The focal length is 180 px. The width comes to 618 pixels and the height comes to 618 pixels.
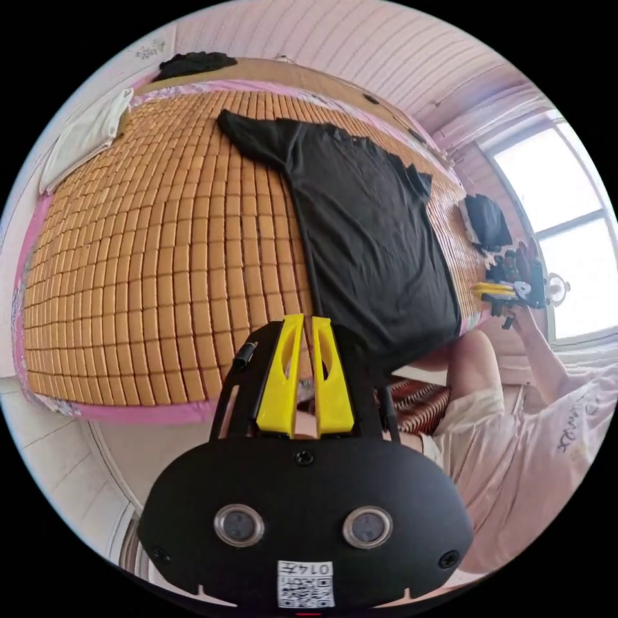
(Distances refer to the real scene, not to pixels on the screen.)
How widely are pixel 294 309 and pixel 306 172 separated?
293 millimetres

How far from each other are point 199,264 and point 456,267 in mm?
760

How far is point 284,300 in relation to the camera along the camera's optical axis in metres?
0.27

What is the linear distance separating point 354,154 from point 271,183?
1.022 feet

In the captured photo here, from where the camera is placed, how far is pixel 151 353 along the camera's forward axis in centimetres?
18.3

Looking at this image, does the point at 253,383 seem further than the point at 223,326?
No

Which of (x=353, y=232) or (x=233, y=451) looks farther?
(x=353, y=232)

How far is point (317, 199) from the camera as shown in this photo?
31.0 cm

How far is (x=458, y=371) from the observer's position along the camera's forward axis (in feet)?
1.51

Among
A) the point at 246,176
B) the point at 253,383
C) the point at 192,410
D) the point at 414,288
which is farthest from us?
the point at 414,288

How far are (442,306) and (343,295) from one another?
0.34m

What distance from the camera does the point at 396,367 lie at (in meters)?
0.36

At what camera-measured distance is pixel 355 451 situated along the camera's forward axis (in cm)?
4.7

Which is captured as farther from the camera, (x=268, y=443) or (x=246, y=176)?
(x=246, y=176)

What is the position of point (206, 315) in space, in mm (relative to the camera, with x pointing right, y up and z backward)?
(-141, -1, -220)

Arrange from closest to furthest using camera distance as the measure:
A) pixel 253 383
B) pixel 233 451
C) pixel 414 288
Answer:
pixel 233 451, pixel 253 383, pixel 414 288

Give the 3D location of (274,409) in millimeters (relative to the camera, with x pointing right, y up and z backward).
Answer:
(-15, -37, -65)

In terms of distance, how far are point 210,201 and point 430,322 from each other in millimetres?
532

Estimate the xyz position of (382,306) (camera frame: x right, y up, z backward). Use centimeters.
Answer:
(13.5, 1.6, -33.7)

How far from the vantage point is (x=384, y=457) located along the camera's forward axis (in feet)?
0.15

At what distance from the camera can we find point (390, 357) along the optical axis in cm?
33.8

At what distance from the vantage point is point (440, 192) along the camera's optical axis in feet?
2.07

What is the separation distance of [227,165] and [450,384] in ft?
2.66
